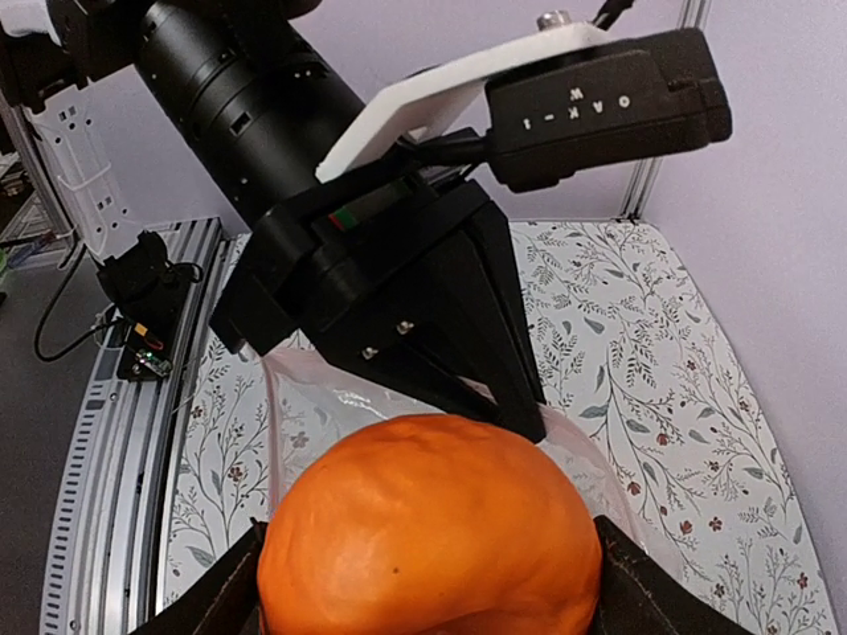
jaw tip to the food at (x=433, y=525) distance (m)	0.035
